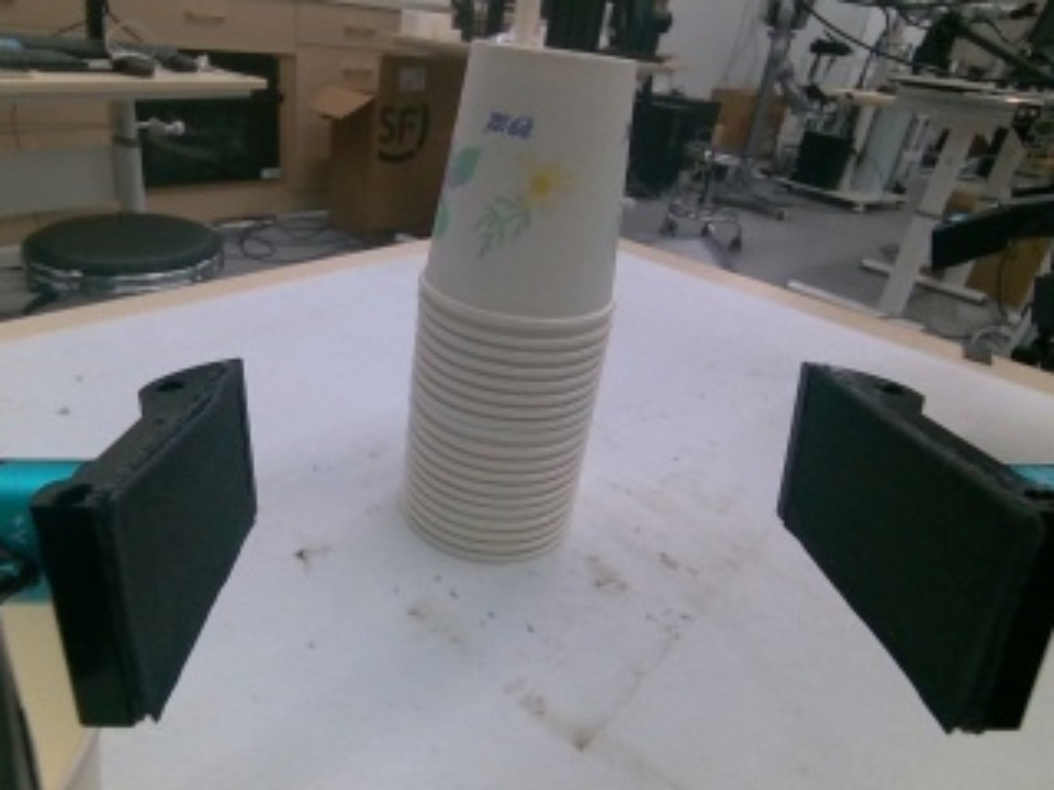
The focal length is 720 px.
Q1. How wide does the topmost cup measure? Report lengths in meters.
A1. ~0.06 m

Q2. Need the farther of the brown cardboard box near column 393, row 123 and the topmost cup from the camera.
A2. the brown cardboard box

